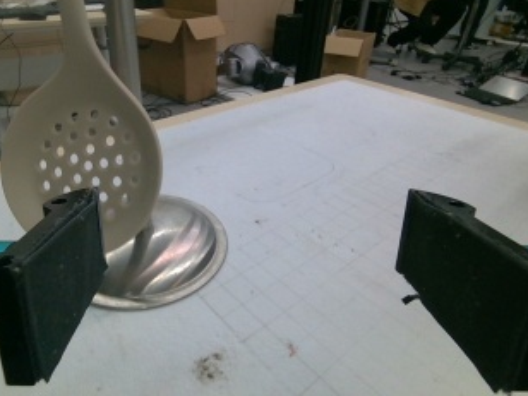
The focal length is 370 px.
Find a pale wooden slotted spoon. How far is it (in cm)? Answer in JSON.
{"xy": [79, 141], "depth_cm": 21.8}
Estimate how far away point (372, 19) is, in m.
3.467
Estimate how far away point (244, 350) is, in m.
0.242
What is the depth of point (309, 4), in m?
1.523
